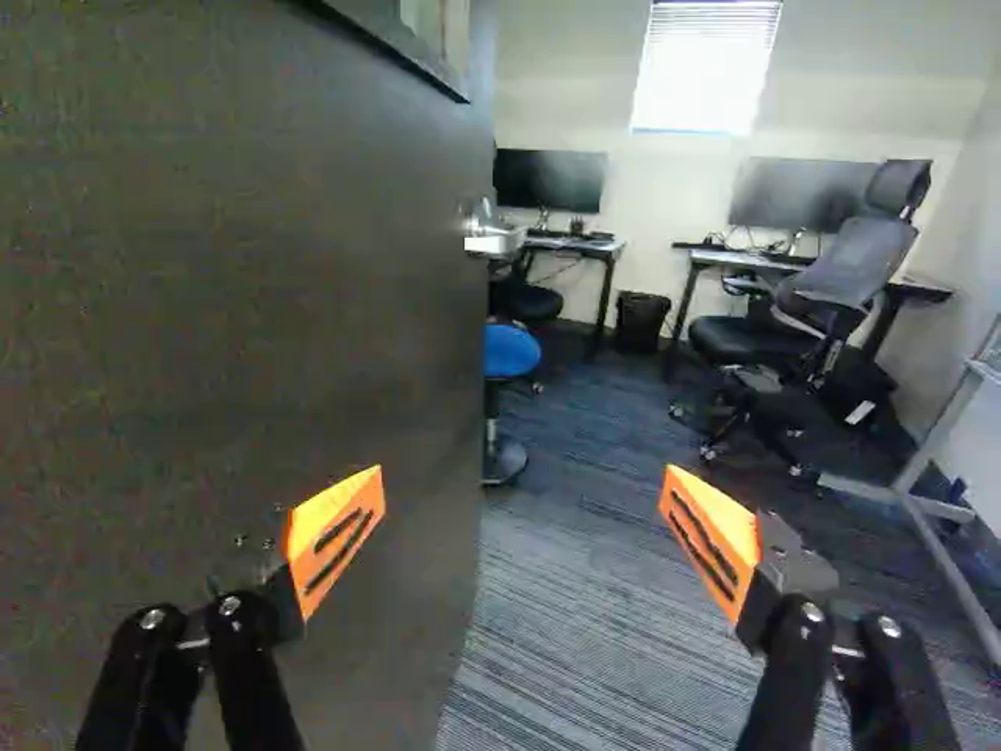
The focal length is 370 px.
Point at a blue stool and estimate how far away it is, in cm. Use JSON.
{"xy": [512, 352], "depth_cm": 122.9}
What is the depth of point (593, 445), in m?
1.749
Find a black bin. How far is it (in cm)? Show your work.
Location: (645, 312)
Edges: (641, 352), (644, 292)
Span in pixels = √((644 − 641)² + (352 − 292)²) = 60 px
Real span ≈ 42.6 cm
Distance = focal length × real span ÷ span in pixels = 370 × 42.6 ÷ 60 = 262.7 cm
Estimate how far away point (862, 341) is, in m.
2.308
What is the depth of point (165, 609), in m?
0.105
